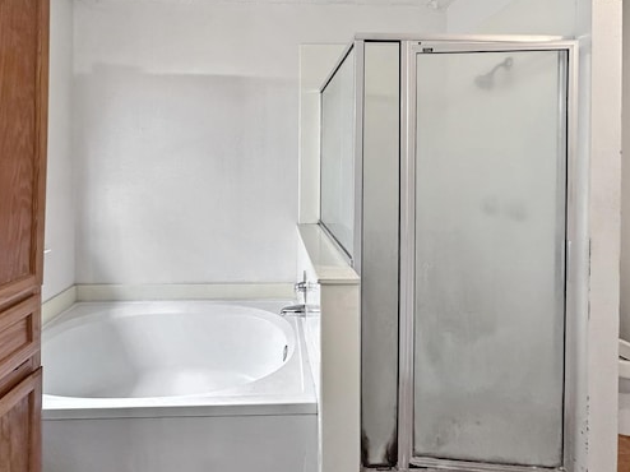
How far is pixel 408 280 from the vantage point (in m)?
1.72

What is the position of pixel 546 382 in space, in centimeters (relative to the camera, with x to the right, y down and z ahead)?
(82, 52, 178)

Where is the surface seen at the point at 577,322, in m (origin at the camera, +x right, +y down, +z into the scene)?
(0.91, 0.30, 1.75)

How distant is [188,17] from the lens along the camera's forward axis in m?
2.74

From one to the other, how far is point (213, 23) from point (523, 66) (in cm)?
180

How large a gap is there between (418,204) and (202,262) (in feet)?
5.18

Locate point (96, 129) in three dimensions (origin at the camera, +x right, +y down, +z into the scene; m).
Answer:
(-1.27, -0.62, 2.72)

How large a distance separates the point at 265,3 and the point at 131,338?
2059mm

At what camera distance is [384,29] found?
285 cm

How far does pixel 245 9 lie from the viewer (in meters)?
2.77

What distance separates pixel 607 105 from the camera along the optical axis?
1663 mm

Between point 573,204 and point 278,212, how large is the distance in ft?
5.30

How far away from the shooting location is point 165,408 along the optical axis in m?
1.60

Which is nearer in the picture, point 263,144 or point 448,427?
point 448,427

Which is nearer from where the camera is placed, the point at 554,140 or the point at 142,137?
the point at 554,140

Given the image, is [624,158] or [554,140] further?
[624,158]

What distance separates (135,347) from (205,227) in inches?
30.8

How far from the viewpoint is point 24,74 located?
0.91 m

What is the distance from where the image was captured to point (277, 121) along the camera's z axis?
2850mm

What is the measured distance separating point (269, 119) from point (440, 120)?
54.4 inches

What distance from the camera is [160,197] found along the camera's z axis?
2797 millimetres
